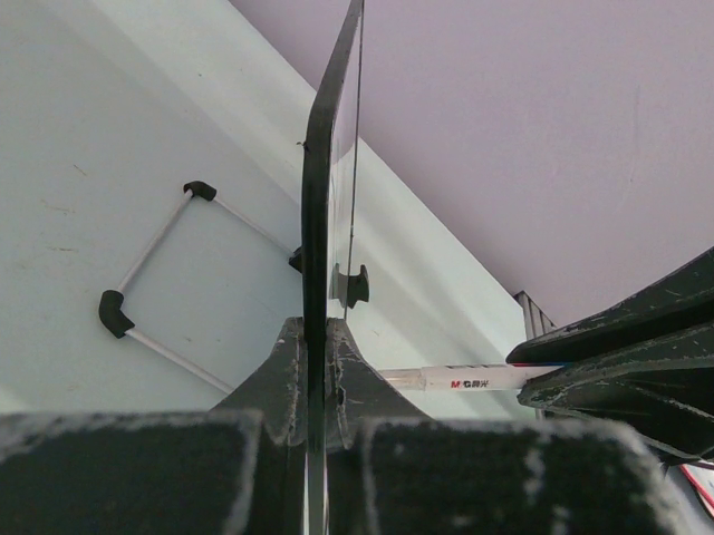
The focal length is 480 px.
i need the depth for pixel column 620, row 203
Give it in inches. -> 28.5
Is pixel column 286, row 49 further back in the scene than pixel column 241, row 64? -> Yes.
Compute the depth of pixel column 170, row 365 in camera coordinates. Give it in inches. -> 9.9
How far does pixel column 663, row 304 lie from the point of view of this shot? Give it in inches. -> 7.5
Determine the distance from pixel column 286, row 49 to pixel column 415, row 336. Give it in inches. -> 19.4
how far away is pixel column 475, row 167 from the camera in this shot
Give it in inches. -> 29.2
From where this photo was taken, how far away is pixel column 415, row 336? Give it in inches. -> 18.7
